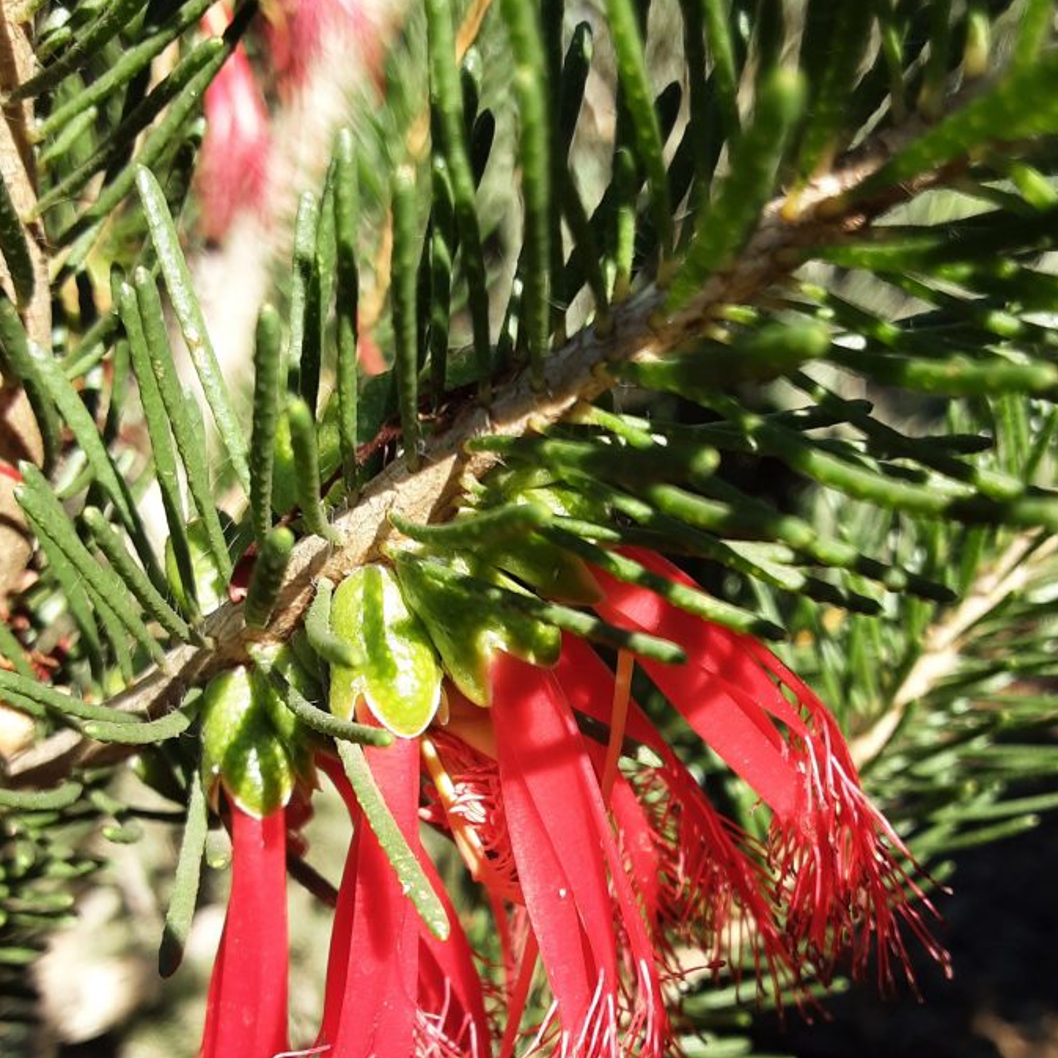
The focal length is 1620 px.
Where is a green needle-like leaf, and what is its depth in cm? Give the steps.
Position in the image: (194, 319)
Edges: (142, 168), (249, 488)
Size in pixels = sqrt((249 - 142)^2 + (488 - 168)^2) = 337 px
Real size: about 1.6 cm
Distance = focal length * real size / size in pixels = 1620 * 1.6 / 337 = 7.7 cm
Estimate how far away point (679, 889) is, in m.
0.102
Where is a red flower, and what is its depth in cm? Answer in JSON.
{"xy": [577, 953], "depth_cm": 8.4}
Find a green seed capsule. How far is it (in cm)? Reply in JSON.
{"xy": [384, 653], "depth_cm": 7.8}
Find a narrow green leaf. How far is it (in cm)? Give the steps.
Position in the image: (345, 307)
Edges: (345, 129), (348, 497)
Size in pixels = sqrt((348 - 345)^2 + (497 - 129)^2) = 368 px
Real size: about 1.6 cm
Distance = focal length * real size / size in pixels = 1620 * 1.6 / 368 = 7.0 cm
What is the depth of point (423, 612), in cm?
7.9
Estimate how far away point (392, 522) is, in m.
0.077
